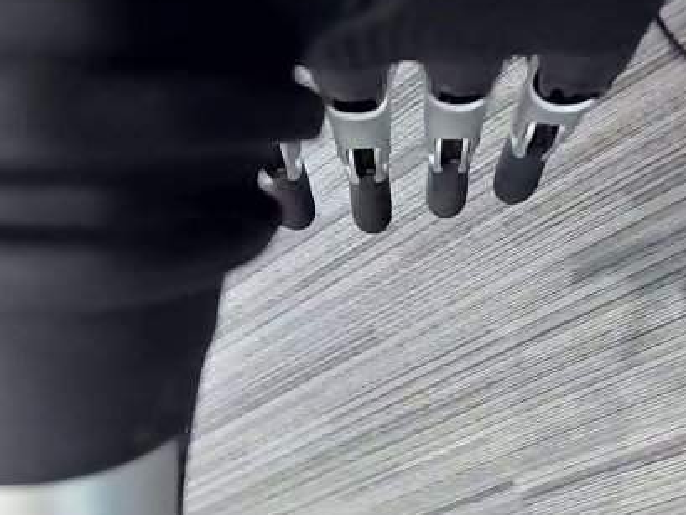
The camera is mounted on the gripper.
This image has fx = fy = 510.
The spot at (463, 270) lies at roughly 54 cm from the camera.
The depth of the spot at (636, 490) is 44 cm.
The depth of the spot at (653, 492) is 43 cm.
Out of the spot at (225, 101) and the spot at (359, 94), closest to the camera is the spot at (225, 101).
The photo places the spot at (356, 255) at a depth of 60 cm.
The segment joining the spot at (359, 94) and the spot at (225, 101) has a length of 6 cm.
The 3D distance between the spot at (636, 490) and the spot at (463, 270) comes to 27 cm.
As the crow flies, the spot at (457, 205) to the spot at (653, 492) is 41 cm.
